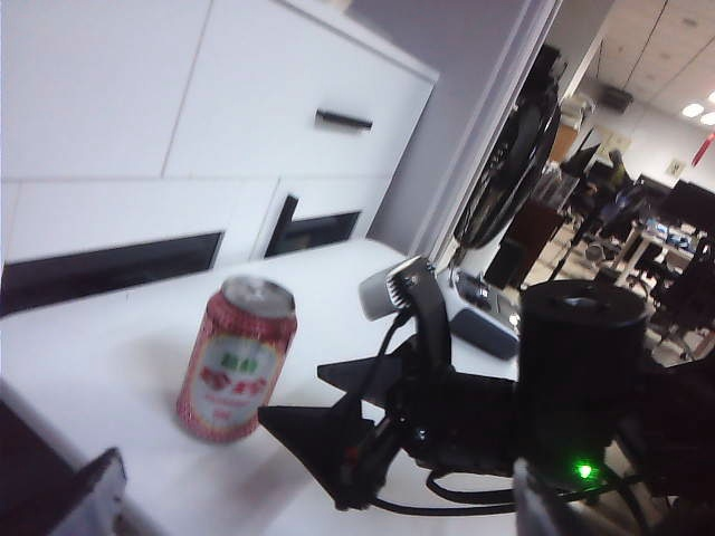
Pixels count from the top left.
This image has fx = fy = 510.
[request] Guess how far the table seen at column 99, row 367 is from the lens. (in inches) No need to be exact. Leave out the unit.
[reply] 15
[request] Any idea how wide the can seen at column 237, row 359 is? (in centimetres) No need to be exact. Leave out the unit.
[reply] 6
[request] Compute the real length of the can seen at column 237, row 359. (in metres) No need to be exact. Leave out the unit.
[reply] 0.12
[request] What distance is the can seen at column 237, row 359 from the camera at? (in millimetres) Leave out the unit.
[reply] 335
